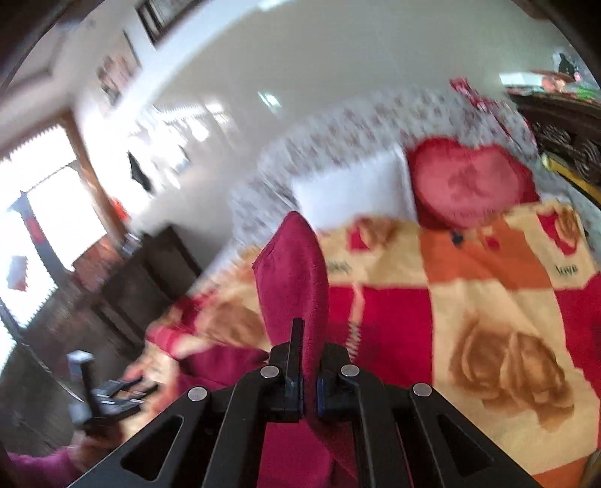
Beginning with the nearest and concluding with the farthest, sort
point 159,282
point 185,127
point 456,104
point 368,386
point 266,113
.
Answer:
point 368,386 < point 456,104 < point 266,113 < point 185,127 < point 159,282

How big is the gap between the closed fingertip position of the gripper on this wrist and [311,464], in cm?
19.8

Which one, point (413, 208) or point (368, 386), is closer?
point (368, 386)

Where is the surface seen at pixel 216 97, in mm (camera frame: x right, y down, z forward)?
(-488, -974, 1001)

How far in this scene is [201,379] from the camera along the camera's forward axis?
1.200ft

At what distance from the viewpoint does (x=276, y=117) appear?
99.1 cm

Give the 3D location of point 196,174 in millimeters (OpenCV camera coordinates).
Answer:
(-709, -622, 1363)

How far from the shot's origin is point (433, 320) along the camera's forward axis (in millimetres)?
298

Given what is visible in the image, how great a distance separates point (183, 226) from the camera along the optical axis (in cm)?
170.5

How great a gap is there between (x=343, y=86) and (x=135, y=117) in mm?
1591

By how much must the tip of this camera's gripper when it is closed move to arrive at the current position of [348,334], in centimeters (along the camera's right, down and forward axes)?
(7.7, 7.7, 24.6)

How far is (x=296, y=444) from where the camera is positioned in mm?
217

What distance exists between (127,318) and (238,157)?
133.8 cm

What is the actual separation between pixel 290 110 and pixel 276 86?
0.516 feet

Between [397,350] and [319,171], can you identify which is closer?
[397,350]

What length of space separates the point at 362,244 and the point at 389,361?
264 millimetres

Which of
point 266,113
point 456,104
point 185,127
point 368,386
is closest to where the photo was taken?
point 368,386

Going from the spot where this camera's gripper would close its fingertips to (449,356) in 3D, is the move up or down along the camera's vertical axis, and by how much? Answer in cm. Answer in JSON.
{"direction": "down", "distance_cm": 8.4}

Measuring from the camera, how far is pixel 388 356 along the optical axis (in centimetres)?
30.4

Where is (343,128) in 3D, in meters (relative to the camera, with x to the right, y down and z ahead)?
(0.148, -0.493, 0.709)

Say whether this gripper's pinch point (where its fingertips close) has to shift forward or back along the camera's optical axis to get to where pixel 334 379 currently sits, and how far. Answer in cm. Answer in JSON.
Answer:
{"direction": "back", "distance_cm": 5.0}

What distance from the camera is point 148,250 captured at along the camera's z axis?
152.9cm

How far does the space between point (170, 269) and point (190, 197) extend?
3.053ft

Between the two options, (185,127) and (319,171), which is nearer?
(319,171)

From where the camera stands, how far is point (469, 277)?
312 mm

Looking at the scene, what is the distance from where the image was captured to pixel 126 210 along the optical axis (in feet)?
6.112

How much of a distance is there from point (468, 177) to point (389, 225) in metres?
0.321
